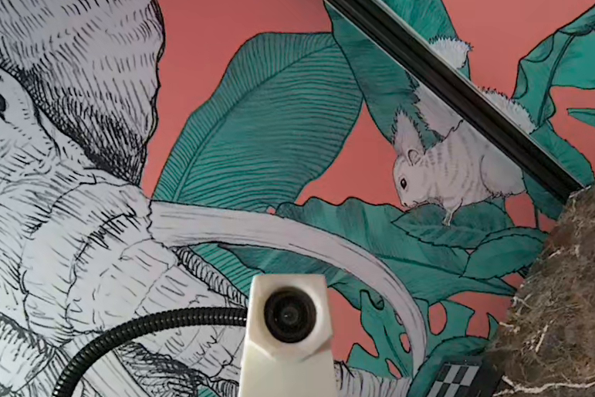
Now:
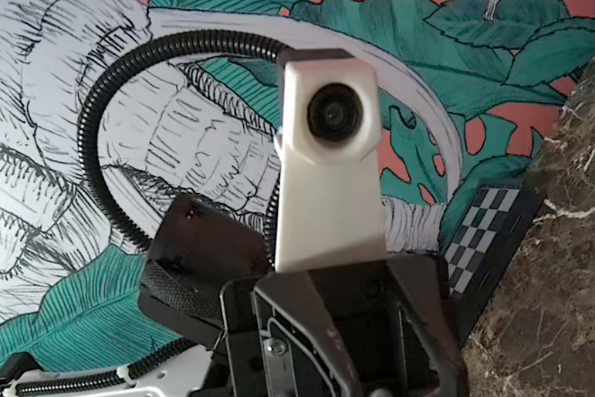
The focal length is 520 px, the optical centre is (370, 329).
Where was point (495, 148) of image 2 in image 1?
[456, 330]
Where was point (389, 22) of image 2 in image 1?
[361, 223]
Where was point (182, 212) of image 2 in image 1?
moved
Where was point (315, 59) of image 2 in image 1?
moved
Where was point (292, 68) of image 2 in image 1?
moved
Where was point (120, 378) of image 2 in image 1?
moved
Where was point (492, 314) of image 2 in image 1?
out of view
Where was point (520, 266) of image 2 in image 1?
out of view
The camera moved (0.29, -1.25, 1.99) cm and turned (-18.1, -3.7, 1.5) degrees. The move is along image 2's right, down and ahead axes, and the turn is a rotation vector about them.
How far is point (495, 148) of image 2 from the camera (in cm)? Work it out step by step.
Same point in image 1: (456, 330)
Lens distortion: small, but non-square pixels can throw off triangulation
Depth by eye ≈ 76.1 cm
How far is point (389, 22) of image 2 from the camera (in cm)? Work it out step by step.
Same point in image 1: (361, 223)
Lens distortion: small, but non-square pixels can throw off triangulation
Depth by eye ≈ 68.2 cm
